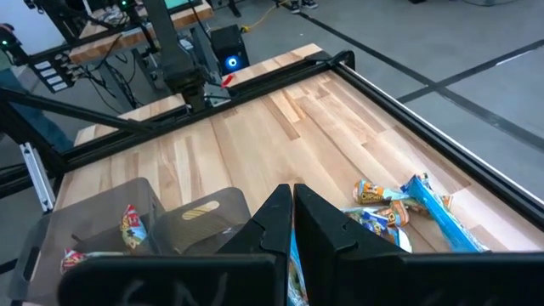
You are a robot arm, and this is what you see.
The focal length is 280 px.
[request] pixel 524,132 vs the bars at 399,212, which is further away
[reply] pixel 524,132
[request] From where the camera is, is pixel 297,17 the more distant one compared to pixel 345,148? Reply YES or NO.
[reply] YES
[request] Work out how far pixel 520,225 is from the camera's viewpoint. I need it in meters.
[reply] approximately 0.361 m
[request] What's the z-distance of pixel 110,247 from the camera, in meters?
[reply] approximately 0.475 m
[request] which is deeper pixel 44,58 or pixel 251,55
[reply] pixel 251,55
